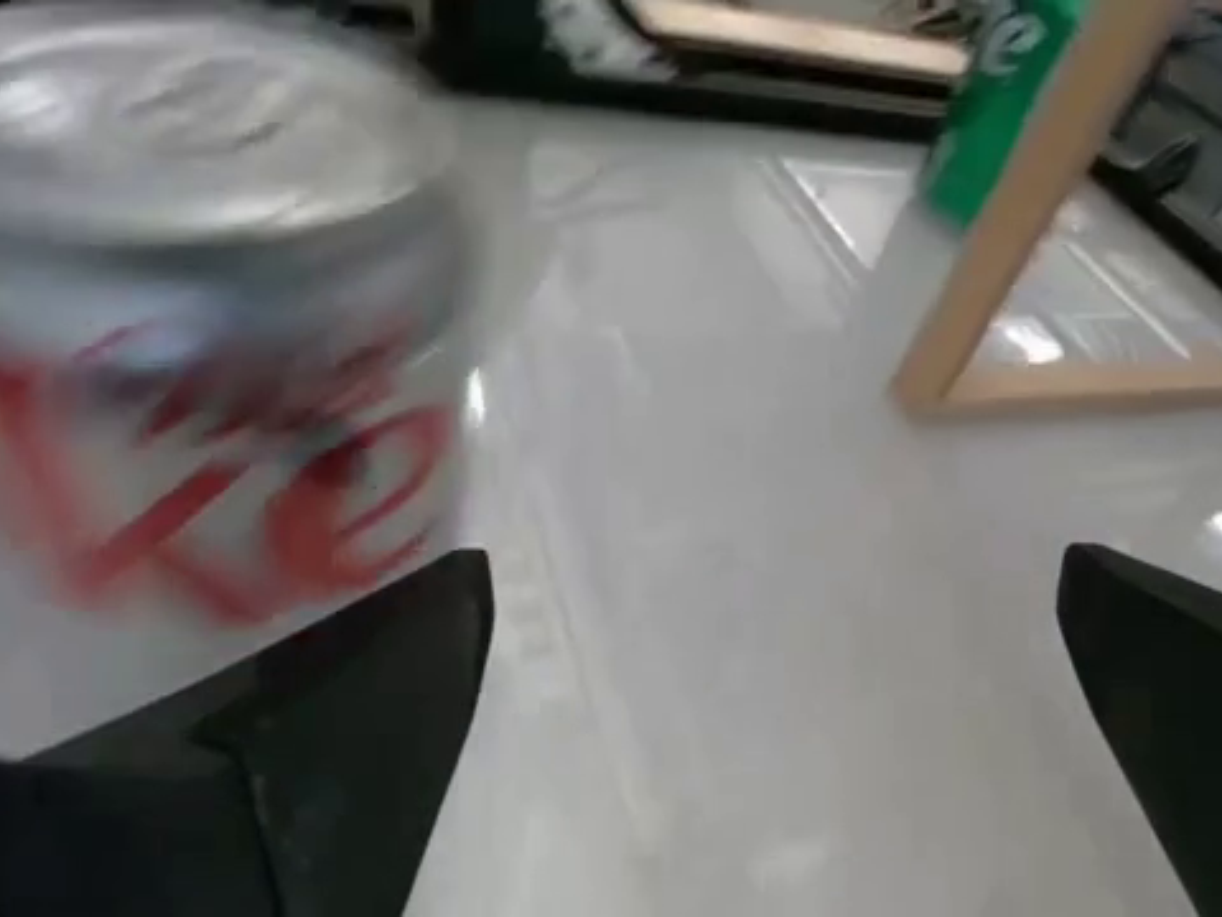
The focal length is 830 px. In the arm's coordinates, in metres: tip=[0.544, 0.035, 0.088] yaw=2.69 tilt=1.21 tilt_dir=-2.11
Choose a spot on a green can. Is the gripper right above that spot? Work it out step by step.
Green can: at (1011, 77)
Where the gripper would land: (658, 866)
Offset right in the picture ≈ 0.128 m
Offset up in the picture ≈ 0.308 m
Picture right, in the arm's axes = (cos(yaw), sin(yaw)) = (cos(2.69), sin(2.69)) = (-0.900, 0.436)
Picture up, in the arm's axes = (-sin(yaw), cos(yaw)) = (-0.436, -0.900)
Move = offset right * picture right + offset up * picture up = 0.128 * (-0.900, 0.436) + 0.308 * (-0.436, -0.900) = (-0.249, -0.221) m
Target = tip + move = (0.544, 0.035) + (-0.249, -0.221) = (0.295, -0.186) m
Length of the move = sqrt((-0.249)^2 + (-0.221)^2) = 0.333 m
Lined up (within 0.02 m)? 0.333 >= 0.02, so no
